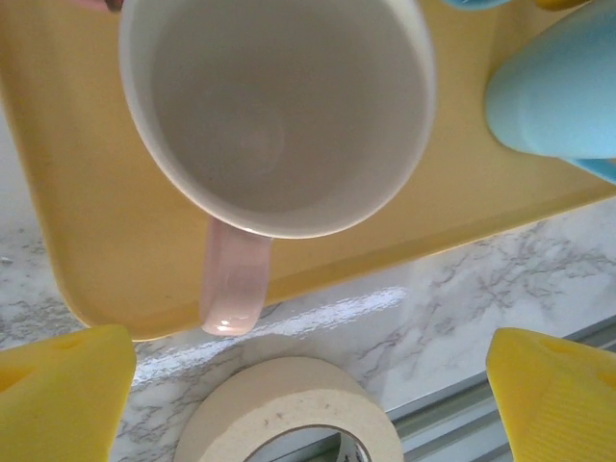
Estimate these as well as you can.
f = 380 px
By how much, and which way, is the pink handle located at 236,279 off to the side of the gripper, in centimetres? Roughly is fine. Left: 2 centimetres
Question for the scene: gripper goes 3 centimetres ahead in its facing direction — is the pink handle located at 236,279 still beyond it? No
